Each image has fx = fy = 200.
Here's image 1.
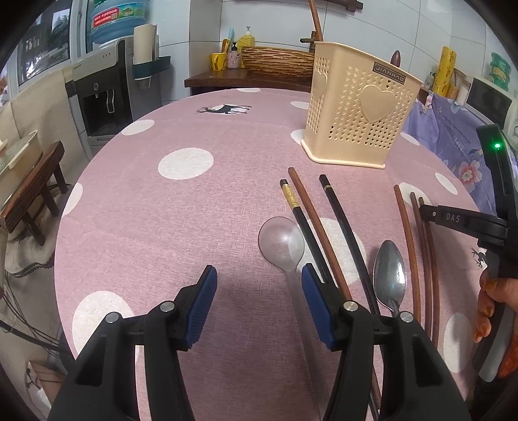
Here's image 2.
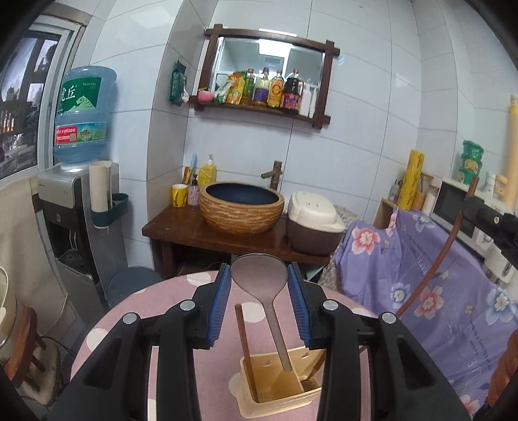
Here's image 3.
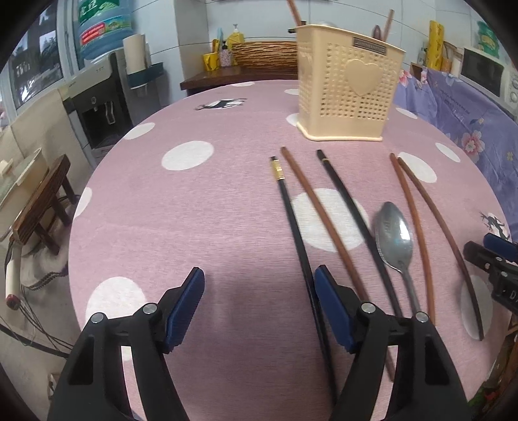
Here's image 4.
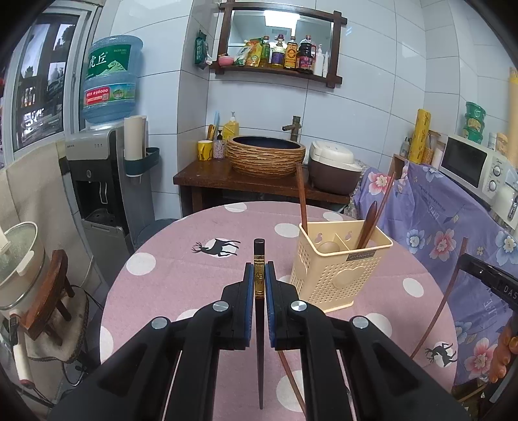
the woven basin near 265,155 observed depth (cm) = 78
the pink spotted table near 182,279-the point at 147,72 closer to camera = pink spotted table near 182,279
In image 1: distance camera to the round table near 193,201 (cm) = 18
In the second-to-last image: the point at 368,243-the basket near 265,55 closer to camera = point at 368,243
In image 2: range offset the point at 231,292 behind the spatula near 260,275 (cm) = 39
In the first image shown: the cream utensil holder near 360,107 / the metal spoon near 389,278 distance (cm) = 19
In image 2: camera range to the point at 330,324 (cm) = 7
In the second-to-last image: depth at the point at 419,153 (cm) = 24
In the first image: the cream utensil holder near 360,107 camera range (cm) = 18
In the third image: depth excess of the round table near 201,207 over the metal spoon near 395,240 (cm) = 5
